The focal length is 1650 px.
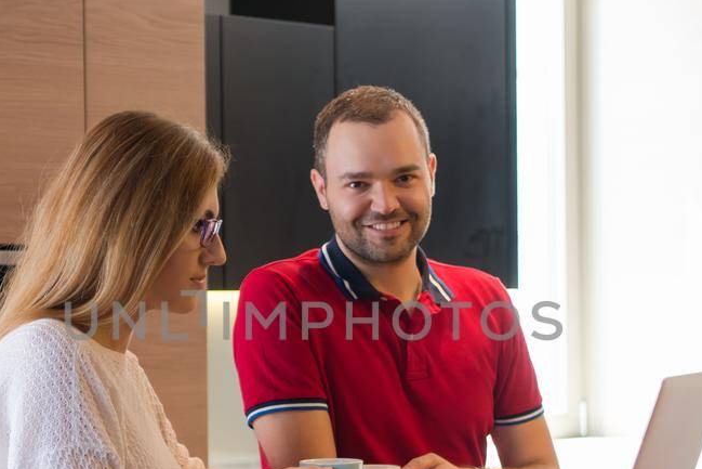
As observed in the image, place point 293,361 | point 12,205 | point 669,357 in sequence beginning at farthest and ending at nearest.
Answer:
point 669,357 > point 12,205 > point 293,361

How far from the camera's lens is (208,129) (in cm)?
392

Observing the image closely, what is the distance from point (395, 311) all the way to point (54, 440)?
83 centimetres

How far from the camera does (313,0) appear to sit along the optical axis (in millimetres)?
4342

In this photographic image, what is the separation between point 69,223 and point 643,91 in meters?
4.27

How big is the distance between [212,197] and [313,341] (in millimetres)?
501

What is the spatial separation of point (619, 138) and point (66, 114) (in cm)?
301

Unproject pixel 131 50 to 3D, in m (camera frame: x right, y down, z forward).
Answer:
(-0.45, -0.38, 3.40)

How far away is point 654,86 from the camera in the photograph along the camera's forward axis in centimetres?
577

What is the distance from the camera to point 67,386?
1.63 meters

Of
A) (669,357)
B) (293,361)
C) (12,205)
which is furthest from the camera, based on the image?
(669,357)

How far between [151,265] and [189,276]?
8cm

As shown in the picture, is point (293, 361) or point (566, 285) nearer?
point (293, 361)

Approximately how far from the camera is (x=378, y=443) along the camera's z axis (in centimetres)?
231

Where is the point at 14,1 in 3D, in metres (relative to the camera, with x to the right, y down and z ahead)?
(-0.65, -0.45, 3.19)

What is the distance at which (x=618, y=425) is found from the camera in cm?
588

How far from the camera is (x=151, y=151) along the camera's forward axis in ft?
5.87

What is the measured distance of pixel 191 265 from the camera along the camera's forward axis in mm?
1832

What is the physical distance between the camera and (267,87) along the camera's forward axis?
4.07m

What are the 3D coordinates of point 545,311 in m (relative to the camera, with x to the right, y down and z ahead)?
(0.66, 0.26, 5.66)

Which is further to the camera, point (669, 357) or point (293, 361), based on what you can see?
point (669, 357)

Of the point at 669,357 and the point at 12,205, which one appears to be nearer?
the point at 12,205

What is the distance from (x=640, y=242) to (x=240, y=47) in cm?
227
